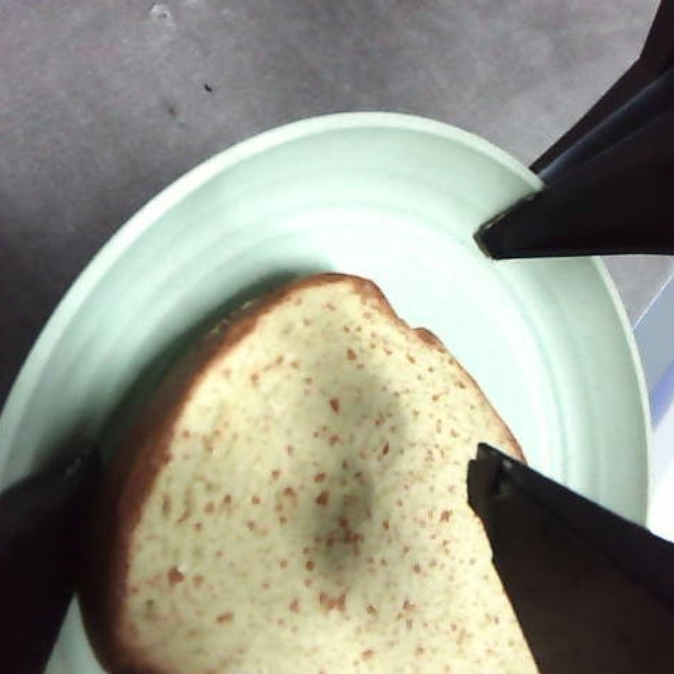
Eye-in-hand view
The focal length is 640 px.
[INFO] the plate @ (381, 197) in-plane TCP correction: Right: 2.4 cm / up: 4.8 cm.
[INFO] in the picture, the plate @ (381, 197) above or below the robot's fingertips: Above.
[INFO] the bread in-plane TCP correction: Right: 0.0 cm / down: 1.1 cm.
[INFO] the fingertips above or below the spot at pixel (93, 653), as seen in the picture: Above.
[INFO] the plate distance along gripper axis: 5.1 cm.
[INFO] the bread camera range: 13.2 cm.
